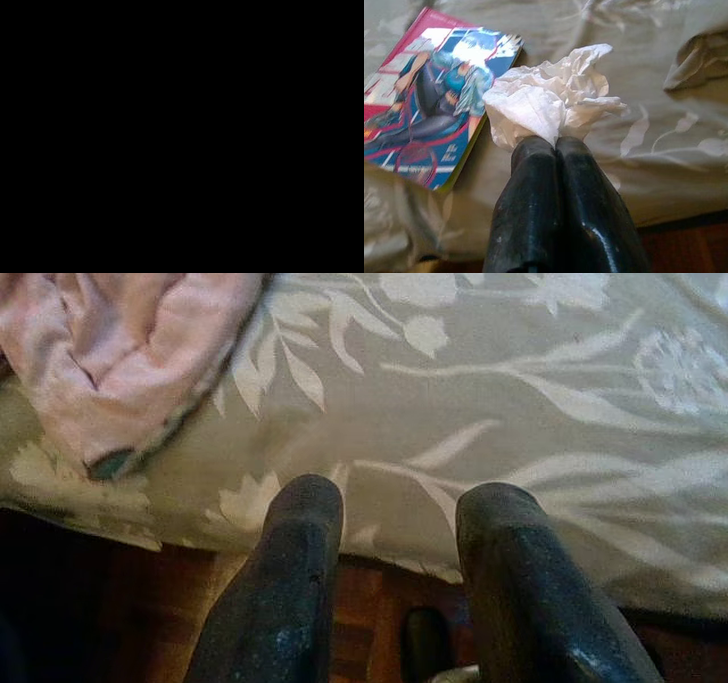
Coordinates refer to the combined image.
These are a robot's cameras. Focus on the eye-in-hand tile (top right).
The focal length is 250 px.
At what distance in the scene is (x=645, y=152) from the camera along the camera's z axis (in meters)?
0.26

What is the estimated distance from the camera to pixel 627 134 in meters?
0.26

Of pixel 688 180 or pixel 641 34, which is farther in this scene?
pixel 641 34

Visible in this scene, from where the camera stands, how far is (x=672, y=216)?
278 millimetres

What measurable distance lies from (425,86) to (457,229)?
0.15 m

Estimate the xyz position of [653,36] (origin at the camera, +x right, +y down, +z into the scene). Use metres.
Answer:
(0.132, -0.122, 0.299)

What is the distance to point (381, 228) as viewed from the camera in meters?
0.24

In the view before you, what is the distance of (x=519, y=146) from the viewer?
8.8cm

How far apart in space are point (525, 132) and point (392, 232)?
21.9 centimetres

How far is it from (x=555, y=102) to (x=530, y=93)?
0.60 inches

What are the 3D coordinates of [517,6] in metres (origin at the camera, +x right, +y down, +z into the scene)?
(-0.036, -0.163, 0.305)

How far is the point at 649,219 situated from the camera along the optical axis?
0.904 feet

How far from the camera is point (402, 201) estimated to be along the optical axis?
238 mm

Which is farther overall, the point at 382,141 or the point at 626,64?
the point at 626,64

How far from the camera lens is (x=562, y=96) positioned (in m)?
0.12

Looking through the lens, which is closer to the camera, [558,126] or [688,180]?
[558,126]

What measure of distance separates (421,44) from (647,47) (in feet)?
0.86
